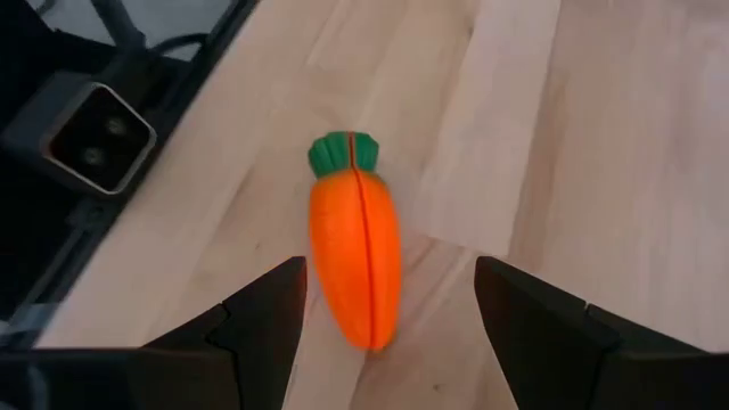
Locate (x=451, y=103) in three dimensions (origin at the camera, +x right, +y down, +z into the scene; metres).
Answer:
(0.048, -0.056, 0.198)

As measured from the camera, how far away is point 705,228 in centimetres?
15.7

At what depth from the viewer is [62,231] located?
19.0cm

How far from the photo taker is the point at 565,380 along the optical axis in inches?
2.67

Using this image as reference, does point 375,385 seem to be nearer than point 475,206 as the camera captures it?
Yes

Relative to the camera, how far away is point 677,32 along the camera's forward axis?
20.1 centimetres

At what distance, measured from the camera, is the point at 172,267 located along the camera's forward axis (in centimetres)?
17.6

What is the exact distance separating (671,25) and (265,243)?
0.816 ft

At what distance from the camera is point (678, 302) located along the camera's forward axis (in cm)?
14.6

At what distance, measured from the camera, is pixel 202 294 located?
0.169 metres

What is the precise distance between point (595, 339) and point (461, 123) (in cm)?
14.7

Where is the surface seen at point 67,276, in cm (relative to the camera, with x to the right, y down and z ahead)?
(-14.4, 3.3, 17.9)

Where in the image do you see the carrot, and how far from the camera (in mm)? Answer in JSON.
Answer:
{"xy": [355, 268], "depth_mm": 134}

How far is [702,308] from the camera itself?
14.4cm

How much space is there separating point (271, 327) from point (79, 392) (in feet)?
0.133

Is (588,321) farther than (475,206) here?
No

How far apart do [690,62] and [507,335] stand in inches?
8.00

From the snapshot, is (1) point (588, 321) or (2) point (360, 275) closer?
(1) point (588, 321)
